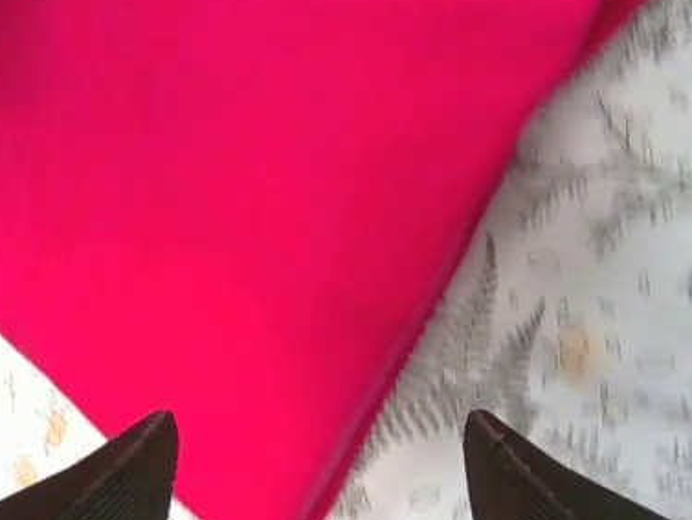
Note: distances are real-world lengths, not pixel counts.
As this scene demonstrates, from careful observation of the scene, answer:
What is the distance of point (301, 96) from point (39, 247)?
129 mm

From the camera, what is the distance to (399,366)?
24.1 centimetres

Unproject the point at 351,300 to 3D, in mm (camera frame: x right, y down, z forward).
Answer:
(2, 13, 234)

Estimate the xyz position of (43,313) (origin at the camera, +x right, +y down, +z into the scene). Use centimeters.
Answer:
(-12.4, 2.2, 28.9)

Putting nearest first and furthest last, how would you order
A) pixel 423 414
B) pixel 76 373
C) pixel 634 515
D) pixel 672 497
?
pixel 634 515
pixel 672 497
pixel 423 414
pixel 76 373

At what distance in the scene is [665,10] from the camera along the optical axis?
0.711 ft

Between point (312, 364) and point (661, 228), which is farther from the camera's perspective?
point (312, 364)

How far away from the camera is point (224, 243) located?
0.830 feet

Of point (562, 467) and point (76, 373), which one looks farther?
point (76, 373)

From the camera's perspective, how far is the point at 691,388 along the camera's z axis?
21.3 cm

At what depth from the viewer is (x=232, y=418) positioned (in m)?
0.253

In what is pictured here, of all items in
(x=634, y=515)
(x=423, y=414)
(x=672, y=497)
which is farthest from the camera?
(x=423, y=414)

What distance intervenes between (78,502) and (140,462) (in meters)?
0.026

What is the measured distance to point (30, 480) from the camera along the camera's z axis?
0.341 metres

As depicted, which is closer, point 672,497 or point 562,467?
point 562,467

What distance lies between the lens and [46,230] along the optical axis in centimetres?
28.7

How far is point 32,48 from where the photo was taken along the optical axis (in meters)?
0.289

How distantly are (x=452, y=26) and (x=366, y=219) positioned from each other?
61mm

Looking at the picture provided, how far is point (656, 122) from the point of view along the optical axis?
0.714ft

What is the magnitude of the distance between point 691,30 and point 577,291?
0.080 meters

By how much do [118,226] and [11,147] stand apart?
6.3 cm

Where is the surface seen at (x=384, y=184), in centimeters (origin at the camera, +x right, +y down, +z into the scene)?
(1.2, -2.3, 22.8)

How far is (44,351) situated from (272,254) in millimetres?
115
